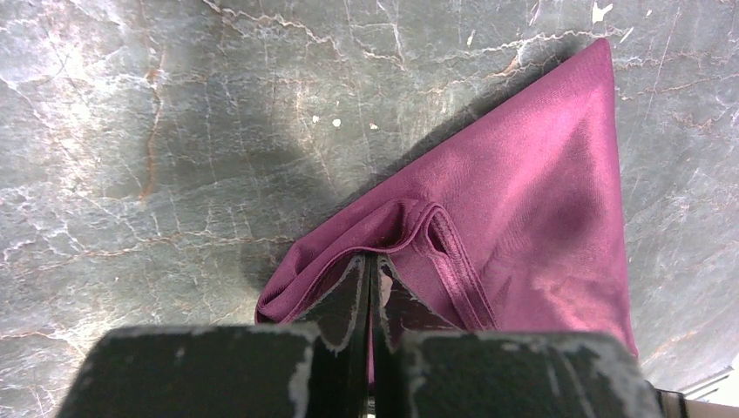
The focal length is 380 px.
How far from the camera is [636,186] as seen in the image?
222 millimetres

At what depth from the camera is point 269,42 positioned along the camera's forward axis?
105mm

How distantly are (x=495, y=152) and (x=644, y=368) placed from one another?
38.3 centimetres

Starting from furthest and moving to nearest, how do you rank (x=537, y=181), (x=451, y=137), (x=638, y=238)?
1. (x=638, y=238)
2. (x=537, y=181)
3. (x=451, y=137)

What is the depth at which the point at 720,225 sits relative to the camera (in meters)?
0.30

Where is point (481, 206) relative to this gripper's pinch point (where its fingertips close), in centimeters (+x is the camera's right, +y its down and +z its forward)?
(5.0, -2.0, 2.0)

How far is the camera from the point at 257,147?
11.7 cm

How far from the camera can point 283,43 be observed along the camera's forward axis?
0.11 metres

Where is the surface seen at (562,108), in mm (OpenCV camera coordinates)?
(79, -43, 158)

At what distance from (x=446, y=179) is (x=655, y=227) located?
0.644ft

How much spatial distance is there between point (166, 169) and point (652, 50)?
21.1 cm

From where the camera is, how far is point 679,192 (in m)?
0.25

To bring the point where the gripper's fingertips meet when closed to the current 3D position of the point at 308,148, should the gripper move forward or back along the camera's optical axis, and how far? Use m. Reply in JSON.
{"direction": "back", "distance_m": 0.025}

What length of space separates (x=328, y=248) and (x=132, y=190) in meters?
0.06

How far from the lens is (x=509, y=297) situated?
0.21 m

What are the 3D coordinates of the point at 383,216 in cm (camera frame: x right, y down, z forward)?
(0.3, 0.2, 14.3)

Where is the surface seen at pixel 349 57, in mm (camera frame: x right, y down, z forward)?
(-8, -47, 116)

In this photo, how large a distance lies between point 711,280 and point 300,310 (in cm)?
41.4

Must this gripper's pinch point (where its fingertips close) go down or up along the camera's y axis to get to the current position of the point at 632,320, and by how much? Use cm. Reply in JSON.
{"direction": "down", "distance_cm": 7.5}

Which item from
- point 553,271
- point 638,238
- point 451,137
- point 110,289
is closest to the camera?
point 110,289

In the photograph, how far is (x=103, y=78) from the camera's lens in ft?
0.30

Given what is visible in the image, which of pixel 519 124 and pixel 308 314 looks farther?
pixel 519 124

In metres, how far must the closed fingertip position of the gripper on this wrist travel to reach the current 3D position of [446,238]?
0.04

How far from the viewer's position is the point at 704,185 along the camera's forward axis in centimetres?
26.0

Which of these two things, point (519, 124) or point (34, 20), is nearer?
point (34, 20)

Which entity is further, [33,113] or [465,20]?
[465,20]

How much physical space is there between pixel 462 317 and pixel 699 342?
434 millimetres
